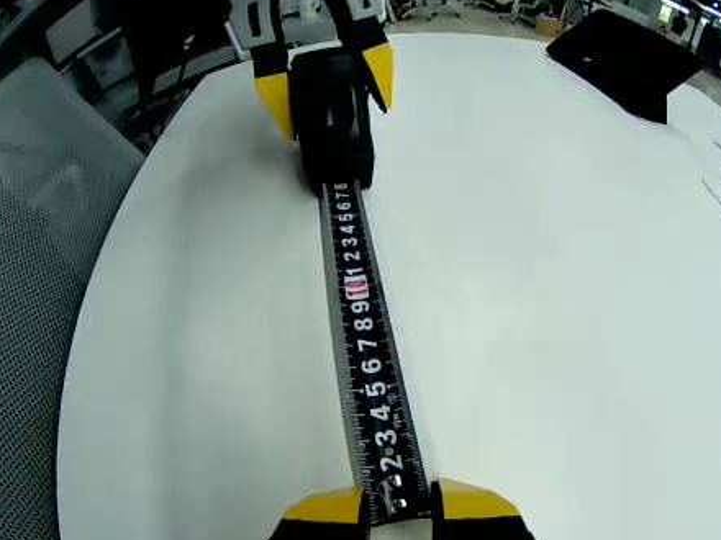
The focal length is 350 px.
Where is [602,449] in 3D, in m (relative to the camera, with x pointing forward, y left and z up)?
(0.111, -0.107, -0.076)

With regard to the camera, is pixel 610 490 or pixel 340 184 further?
pixel 340 184

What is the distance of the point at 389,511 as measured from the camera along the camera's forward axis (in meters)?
0.099

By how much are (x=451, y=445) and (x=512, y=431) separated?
27 mm

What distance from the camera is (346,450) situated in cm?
12.8

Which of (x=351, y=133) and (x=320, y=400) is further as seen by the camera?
(x=351, y=133)

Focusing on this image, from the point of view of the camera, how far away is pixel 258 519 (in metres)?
0.111

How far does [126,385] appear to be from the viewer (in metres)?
0.156

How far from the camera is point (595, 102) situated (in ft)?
1.065

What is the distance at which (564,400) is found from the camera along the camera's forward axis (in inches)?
5.06

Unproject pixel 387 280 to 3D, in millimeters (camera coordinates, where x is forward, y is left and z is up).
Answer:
(178, -14, -5)

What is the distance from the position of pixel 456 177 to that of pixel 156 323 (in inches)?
8.38

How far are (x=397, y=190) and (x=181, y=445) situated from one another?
19.4 centimetres

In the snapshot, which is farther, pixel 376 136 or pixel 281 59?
pixel 376 136

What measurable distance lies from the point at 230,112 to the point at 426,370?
1.151 ft

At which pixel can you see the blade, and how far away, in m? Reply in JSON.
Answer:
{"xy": [366, 365], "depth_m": 0.138}

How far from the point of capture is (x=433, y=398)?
0.452 feet

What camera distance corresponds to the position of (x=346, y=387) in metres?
0.136
